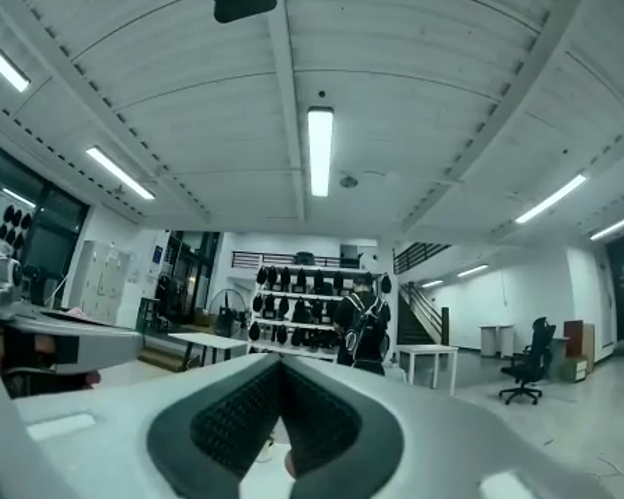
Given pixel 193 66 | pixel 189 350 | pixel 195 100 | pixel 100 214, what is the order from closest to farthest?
pixel 193 66 < pixel 195 100 < pixel 189 350 < pixel 100 214

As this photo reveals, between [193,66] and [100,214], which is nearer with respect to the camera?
[193,66]

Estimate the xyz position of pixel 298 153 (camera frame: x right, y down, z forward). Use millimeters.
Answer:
(-125, -987, 2054)

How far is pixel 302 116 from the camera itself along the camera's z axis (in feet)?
5.999

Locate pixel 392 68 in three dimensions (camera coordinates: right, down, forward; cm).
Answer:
(68.0, -140.7, 134.2)

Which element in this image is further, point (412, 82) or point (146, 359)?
point (146, 359)

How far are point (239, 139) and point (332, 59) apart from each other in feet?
4.233

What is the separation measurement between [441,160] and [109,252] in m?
5.412

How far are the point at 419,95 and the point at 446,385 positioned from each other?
415.1 centimetres

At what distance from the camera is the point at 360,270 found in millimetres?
3136

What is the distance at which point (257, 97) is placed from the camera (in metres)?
1.626

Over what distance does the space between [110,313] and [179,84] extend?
4.047m

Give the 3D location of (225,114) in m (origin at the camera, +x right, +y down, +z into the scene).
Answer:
(-0.818, -1.360, 1.773)

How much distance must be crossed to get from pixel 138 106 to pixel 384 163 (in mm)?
2825

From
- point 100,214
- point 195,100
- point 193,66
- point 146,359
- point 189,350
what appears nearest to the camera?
point 193,66

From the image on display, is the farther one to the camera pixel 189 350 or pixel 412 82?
pixel 189 350

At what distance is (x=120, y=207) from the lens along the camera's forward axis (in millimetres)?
3240

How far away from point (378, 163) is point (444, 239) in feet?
7.641

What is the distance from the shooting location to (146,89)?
1331 millimetres

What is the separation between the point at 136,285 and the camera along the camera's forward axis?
11.651 feet

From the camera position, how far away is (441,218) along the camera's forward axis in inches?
136.54

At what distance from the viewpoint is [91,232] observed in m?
2.691

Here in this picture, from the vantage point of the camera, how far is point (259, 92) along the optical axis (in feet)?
5.148
